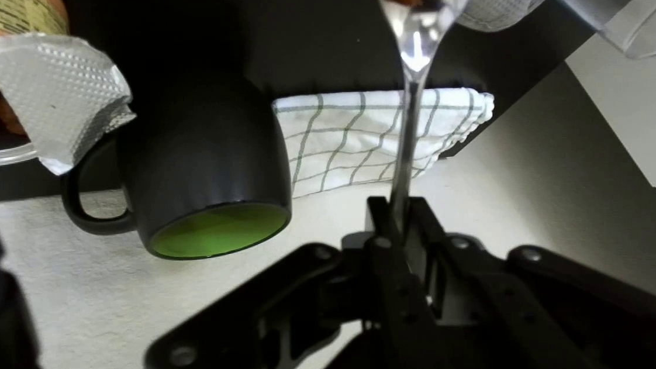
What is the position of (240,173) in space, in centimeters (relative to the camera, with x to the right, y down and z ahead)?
(-4.8, -0.6, 23.0)

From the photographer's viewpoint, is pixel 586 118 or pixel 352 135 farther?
pixel 586 118

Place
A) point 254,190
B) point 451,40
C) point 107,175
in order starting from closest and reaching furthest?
point 254,190 < point 451,40 < point 107,175

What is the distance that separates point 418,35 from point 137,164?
0.554 ft

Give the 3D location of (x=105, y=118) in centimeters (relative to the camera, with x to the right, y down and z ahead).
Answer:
(-10.7, -3.2, 20.3)

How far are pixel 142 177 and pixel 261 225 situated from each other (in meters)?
0.07

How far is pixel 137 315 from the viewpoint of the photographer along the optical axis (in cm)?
35.2

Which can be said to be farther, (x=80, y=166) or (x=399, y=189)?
(x=80, y=166)

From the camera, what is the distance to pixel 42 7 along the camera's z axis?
0.18 metres

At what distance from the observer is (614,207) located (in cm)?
61.4

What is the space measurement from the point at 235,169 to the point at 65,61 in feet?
0.30

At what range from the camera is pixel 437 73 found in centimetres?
37.4

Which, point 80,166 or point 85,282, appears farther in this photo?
point 85,282

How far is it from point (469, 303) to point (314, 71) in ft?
0.81

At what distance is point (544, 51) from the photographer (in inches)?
15.60

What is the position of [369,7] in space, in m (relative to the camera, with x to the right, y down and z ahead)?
(0.027, -0.115, 0.278)

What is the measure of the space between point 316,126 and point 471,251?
256 millimetres

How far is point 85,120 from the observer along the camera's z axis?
189 millimetres

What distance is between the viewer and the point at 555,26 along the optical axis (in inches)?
14.40

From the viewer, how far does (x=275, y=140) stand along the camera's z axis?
26.5 centimetres

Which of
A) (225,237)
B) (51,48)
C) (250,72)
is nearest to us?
(51,48)

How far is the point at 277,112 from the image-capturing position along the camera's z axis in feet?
1.08

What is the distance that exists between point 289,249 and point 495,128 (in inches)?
14.15
